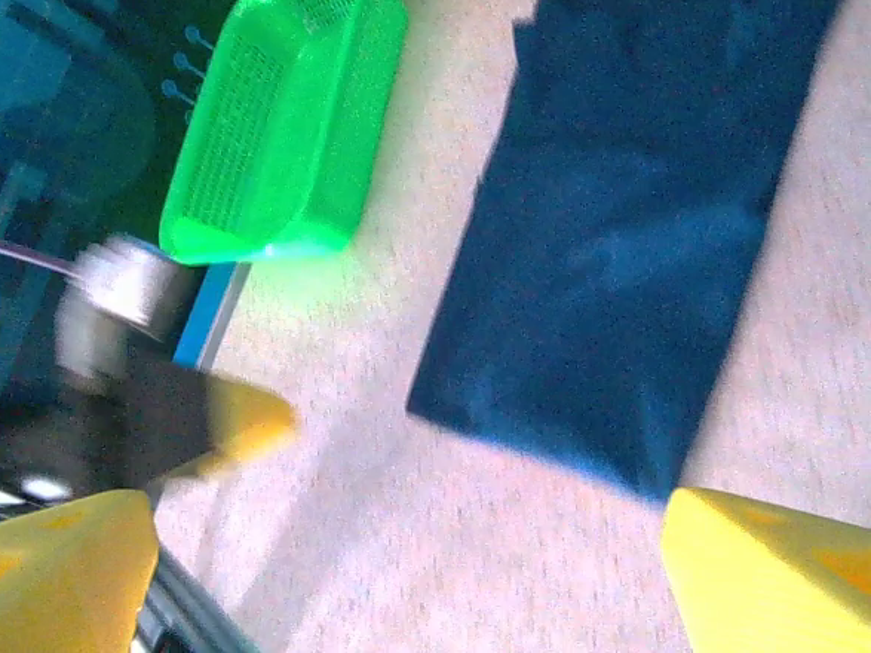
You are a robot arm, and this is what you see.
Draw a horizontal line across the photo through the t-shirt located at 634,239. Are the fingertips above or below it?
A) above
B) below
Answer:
B
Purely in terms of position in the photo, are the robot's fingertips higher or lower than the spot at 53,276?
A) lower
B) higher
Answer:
A
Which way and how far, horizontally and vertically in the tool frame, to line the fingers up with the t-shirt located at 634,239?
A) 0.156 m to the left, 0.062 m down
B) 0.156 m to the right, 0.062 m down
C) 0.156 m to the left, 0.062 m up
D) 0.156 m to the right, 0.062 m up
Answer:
B
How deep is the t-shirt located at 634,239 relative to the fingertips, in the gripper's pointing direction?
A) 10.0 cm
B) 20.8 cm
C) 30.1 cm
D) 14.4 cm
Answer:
C
